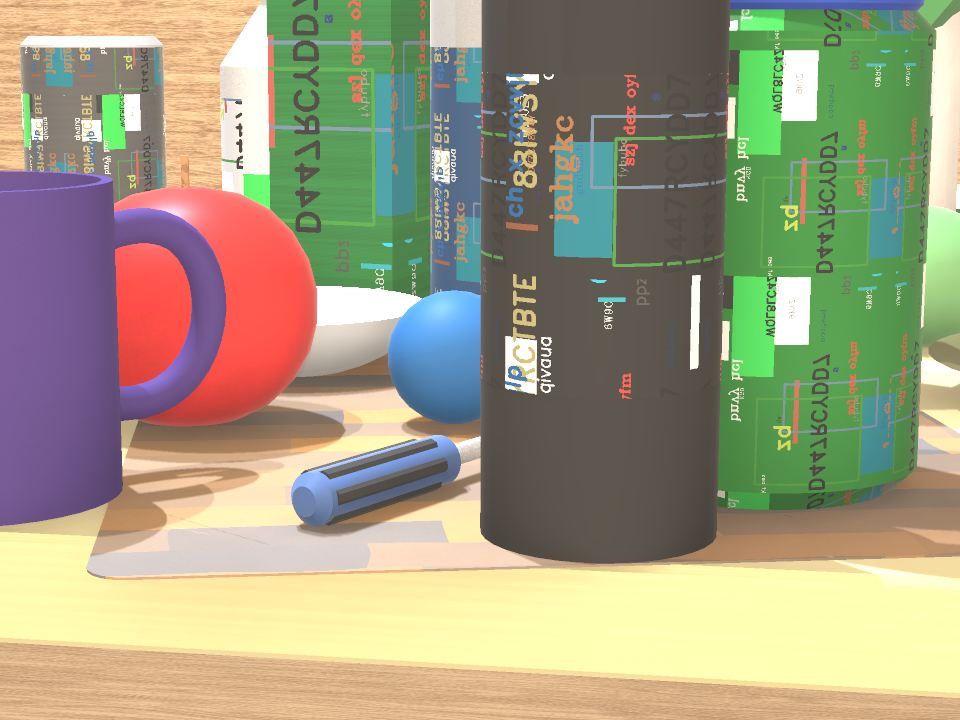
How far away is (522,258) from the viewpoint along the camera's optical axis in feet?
1.43

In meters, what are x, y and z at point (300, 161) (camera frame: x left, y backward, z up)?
(0.078, -0.809, 0.087)

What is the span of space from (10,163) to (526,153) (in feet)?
11.68

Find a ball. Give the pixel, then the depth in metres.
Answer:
[439, 357], 0.574 metres

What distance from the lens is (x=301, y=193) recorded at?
81.1 centimetres

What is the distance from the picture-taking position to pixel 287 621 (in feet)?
1.51

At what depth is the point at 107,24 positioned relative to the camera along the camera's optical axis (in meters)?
3.69

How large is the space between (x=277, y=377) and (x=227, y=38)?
3.11 meters

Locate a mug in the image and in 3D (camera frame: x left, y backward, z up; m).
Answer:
(78,338), at (0.104, -0.480, 0.006)

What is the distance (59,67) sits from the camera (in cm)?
84.1

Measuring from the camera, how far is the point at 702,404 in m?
0.45

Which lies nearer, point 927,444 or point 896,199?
point 896,199

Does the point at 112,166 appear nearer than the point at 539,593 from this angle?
No

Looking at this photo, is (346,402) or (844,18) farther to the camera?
(346,402)

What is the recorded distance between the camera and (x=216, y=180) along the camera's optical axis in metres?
3.66

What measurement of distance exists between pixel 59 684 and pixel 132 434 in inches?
91.93

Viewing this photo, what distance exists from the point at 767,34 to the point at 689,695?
7.842 ft

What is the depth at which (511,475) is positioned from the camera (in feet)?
1.47

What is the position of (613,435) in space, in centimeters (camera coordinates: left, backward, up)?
(-3.1, -43.6, -1.8)
